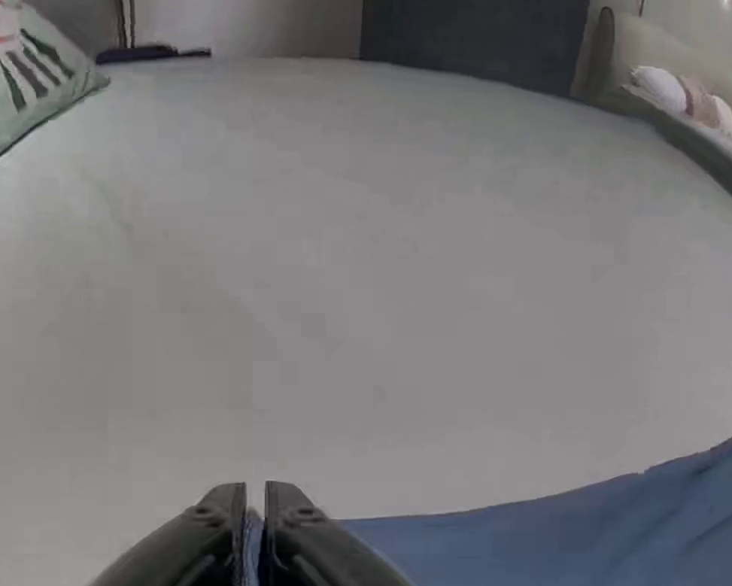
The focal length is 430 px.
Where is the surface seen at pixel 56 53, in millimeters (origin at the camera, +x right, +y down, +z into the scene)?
(-511, -446, 543)

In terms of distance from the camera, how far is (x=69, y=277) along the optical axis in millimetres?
266

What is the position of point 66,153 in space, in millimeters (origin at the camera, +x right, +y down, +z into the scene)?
(-366, -187, 431)

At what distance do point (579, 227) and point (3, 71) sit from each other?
0.811 metres

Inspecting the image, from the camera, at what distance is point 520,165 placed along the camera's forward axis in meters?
0.564

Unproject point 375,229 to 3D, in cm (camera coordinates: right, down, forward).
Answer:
(0.9, -5.5, 37.3)

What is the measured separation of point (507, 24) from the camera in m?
2.268

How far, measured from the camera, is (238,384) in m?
0.229

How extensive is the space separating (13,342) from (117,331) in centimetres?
7.6

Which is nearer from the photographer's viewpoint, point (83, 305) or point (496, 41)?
point (83, 305)

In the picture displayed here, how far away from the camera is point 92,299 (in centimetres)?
25.4

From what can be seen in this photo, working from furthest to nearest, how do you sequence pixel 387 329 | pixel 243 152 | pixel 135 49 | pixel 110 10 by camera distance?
pixel 110 10, pixel 135 49, pixel 243 152, pixel 387 329

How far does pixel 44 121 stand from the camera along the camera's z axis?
0.511m

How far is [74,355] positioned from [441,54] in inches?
106.27

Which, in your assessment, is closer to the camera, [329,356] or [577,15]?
[329,356]

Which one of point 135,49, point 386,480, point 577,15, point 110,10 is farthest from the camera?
point 577,15

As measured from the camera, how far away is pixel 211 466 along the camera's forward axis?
18.8 cm

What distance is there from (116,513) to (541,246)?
16.00 inches

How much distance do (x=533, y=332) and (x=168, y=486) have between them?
0.263 meters

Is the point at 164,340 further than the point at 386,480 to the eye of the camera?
Yes

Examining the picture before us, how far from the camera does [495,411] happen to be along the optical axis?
0.817ft

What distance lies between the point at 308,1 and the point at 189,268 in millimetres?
2389

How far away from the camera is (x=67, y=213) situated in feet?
1.084
